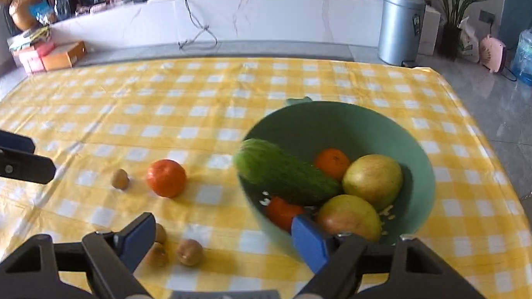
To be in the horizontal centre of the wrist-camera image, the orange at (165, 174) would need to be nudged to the right.
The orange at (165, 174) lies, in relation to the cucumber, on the left side of it in the image.
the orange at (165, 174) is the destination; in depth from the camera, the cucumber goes farther
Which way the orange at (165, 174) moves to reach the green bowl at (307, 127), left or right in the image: right.
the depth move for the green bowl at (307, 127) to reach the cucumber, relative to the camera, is closer
